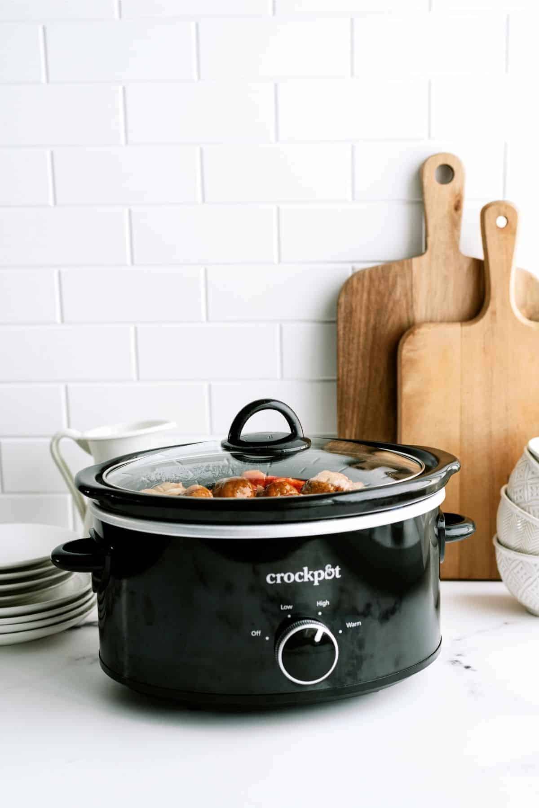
Prompt: Need the closer of the white ceramic pitcher and the black slow cooker near (x=268, y=567) to the camera.
[a] the white ceramic pitcher [b] the black slow cooker
Response: b

Prompt: Please check if the black slow cooker near (x=268, y=567)'s width goes beyond 17 cm.
[a] No [b] Yes
Response: b

Prompt: So how far away from us is the glass lid in this picture?
[a] 59 cm [b] 118 cm [c] 29 cm
Response: b

Prompt: The stainless steel rim near (x=271, y=529) — depth?
[a] 105 cm [b] 69 cm
Response: a

